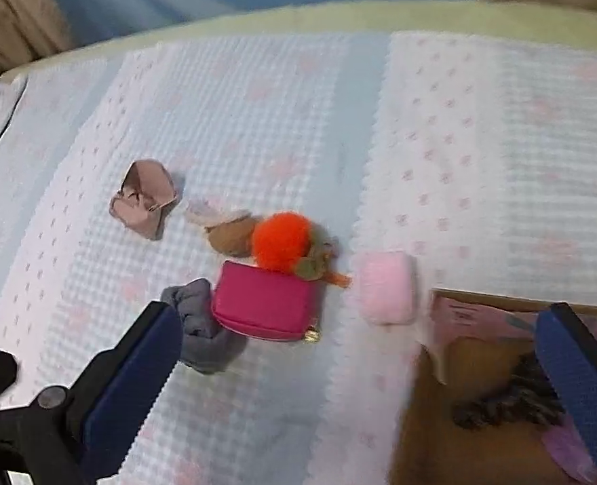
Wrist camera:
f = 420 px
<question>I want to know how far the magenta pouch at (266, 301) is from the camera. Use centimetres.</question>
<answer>That's 40.9 cm.</answer>
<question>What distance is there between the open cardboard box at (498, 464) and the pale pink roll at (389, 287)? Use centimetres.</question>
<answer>About 21.1 cm.</answer>
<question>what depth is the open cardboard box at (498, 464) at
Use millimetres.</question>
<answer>It's about 309 mm away.</answer>
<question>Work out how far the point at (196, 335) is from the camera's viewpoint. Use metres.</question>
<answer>The camera is 0.417 m from the point at (196, 335).</answer>
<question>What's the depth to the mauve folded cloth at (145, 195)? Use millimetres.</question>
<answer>Close to 553 mm.</answer>
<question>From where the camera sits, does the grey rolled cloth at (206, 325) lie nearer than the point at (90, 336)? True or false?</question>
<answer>true</answer>
